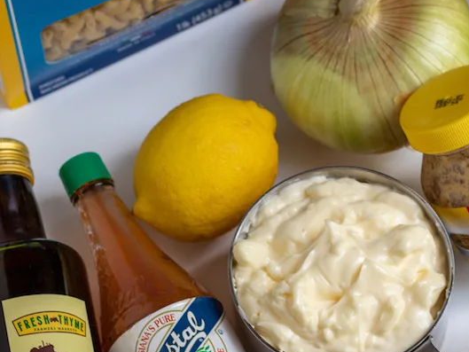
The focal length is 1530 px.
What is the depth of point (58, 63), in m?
0.749
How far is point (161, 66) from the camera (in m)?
0.779
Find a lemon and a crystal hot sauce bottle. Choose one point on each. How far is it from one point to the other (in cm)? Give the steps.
Lemon: at (205, 167), depth: about 68.7 cm
Crystal hot sauce bottle: at (172, 348), depth: about 66.1 cm
Offset across the image: about 8.1 cm
Depth offset = 68.7 - 66.1 = 2.6 cm
Straight-line distance = sqrt(offset across the image^2 + depth offset^2) = sqrt(8.1^2 + 2.6^2) = 8.5 cm
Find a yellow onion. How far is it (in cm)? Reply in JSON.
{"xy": [366, 44], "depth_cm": 70.5}
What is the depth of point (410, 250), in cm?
66.8
